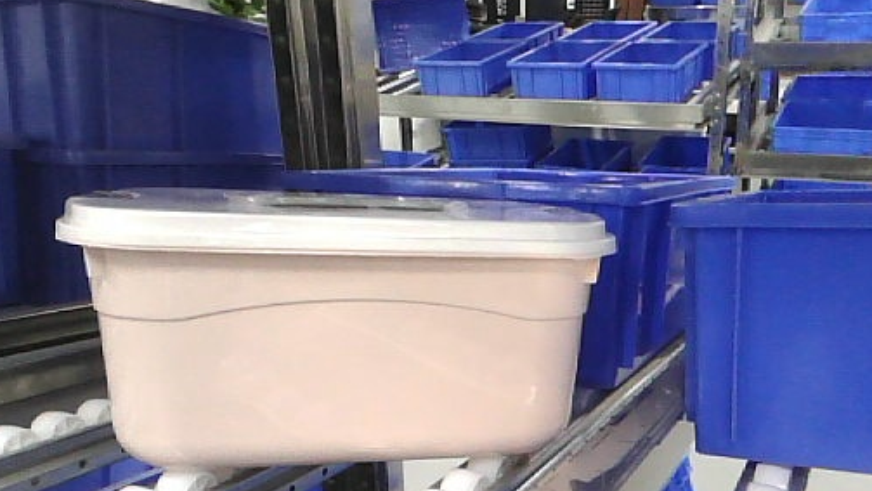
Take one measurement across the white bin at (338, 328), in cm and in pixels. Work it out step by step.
Actual span ≈ 27.2 cm
Edges: (99, 328), (579, 328)
Span in pixels = 579 - 99 = 480 px
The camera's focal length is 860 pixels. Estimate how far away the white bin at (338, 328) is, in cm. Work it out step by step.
Distance = focal length · actual span / span in pixels = 860 · 27.2 / 480 = 48.7 cm
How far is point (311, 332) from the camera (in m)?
0.481
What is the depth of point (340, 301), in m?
0.477
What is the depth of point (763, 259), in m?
0.528
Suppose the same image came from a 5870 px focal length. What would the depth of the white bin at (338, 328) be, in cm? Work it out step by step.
Distance = focal length · actual span / span in pixels = 5870 · 27.2 / 480 = 332.6 cm
